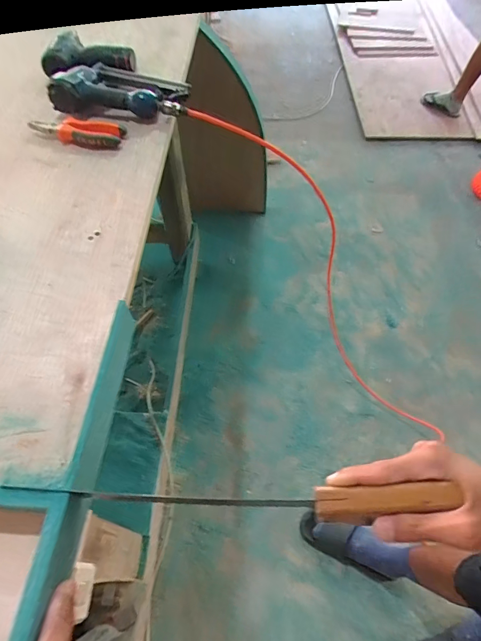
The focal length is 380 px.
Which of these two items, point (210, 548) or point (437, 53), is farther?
point (437, 53)

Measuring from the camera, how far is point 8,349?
1.446 ft

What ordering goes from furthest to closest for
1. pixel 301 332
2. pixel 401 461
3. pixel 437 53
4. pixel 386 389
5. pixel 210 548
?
1. pixel 437 53
2. pixel 301 332
3. pixel 386 389
4. pixel 210 548
5. pixel 401 461

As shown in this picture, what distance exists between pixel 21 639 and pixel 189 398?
101.1 centimetres

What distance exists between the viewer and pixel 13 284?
1.639 ft

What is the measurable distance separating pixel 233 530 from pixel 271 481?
0.174m

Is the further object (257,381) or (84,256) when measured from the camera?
(257,381)

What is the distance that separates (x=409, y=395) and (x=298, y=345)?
0.402 metres

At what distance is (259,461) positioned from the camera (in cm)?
117.2

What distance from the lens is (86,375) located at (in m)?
0.431

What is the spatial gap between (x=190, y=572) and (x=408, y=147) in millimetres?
2060

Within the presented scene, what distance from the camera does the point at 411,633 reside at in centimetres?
92.1

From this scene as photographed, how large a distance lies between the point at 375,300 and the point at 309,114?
127.3 cm

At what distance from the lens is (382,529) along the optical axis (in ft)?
0.994

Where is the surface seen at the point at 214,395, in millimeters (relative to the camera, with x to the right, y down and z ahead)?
(-89, 252, 1269)

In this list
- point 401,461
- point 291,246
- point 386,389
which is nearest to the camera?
point 401,461

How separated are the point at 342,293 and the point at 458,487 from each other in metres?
1.274

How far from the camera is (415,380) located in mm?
1279

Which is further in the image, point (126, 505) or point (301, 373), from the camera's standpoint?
point (301, 373)

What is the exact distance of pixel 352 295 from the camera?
1.520 metres

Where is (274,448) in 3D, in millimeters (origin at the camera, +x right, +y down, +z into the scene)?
(107, 405, 1198)

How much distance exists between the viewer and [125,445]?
0.963 m

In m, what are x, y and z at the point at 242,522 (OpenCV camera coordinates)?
(0.007, 0.564, 1.054)
